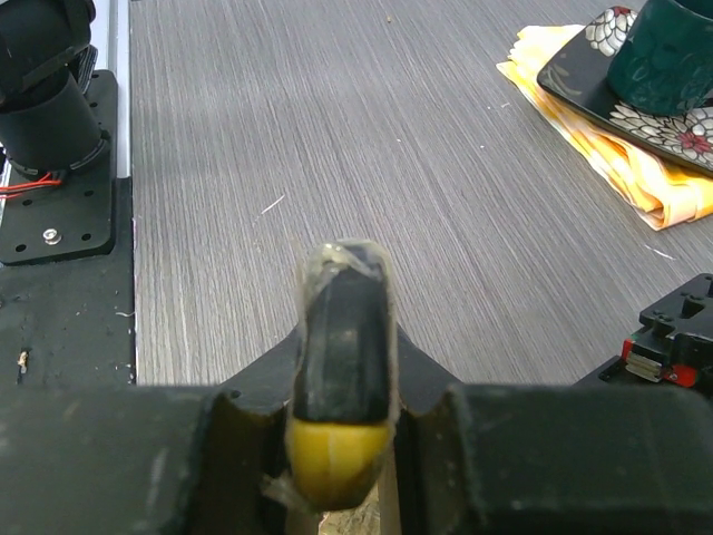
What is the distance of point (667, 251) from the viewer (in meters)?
0.328

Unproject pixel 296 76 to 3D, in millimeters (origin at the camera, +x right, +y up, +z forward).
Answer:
(-59, 182, 415)

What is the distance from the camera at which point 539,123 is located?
1.310 feet

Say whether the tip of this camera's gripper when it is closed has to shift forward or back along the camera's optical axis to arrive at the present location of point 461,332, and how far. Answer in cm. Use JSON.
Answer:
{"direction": "forward", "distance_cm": 13.2}

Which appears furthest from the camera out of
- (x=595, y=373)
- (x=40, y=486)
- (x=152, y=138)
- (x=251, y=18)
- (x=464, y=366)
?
(x=251, y=18)

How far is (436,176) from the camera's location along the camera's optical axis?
354mm

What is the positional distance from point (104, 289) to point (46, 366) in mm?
55

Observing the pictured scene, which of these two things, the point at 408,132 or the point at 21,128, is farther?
the point at 408,132

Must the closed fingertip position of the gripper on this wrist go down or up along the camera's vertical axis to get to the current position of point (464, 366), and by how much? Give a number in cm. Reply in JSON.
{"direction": "down", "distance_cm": 4.3}

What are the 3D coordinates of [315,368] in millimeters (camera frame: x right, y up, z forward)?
(-6, -15, 63)

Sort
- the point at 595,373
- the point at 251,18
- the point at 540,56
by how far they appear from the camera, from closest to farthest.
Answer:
the point at 595,373, the point at 540,56, the point at 251,18

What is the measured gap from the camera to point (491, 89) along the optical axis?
0.422 metres

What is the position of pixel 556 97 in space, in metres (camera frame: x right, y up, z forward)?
(0.172, 0.147, 0.375)

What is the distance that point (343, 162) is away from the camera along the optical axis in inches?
14.05

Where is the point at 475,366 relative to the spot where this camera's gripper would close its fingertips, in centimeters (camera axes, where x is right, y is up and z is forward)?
(7.5, -4.3, 12.0)

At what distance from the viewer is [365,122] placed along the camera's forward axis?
0.385 m

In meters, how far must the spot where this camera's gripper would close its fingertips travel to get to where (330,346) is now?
0.085

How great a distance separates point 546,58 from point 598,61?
51mm

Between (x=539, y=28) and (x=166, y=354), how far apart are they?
1.580 feet

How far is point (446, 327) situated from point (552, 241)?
114mm

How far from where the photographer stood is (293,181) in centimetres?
34.2

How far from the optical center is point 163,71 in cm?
40.7

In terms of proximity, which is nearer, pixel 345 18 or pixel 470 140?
pixel 470 140

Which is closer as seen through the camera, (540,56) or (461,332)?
(461,332)

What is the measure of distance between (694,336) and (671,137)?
34.0 cm

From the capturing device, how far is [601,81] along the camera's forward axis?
0.412 meters

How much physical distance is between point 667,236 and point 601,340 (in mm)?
120
